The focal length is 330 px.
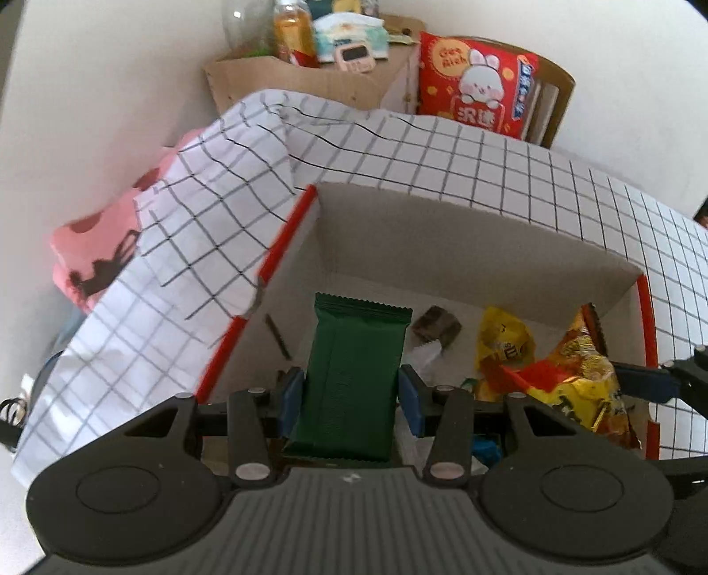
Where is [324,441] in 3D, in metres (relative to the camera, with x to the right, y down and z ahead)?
(-0.010, 0.060, 0.125)

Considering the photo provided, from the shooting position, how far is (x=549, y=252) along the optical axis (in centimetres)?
21.3

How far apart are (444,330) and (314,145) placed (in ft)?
1.010

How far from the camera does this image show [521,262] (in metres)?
0.231

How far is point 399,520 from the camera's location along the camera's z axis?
4.6 centimetres

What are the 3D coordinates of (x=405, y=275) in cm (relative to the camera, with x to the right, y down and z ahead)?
(4.9, -1.6, 28.8)

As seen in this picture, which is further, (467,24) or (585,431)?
(467,24)

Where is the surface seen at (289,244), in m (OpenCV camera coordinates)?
(-0.040, -0.033, 0.214)

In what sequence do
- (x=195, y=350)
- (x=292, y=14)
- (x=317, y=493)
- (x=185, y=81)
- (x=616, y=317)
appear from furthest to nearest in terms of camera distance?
(x=185, y=81) > (x=292, y=14) > (x=195, y=350) > (x=616, y=317) > (x=317, y=493)

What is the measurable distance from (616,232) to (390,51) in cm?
60.7

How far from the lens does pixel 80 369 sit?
23.3 centimetres

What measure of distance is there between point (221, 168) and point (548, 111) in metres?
0.946

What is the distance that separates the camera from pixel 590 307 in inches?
6.37

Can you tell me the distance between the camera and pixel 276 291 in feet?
0.693

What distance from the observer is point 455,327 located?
25.9cm

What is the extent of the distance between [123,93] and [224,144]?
211mm

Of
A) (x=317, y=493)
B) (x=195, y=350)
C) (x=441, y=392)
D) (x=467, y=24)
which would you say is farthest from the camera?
(x=467, y=24)

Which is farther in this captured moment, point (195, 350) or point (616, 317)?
point (195, 350)

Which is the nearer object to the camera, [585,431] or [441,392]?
[585,431]

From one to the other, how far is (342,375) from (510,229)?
161 mm

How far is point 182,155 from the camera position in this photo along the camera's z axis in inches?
15.29

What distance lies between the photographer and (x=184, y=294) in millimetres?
307

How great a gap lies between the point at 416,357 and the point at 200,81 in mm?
616
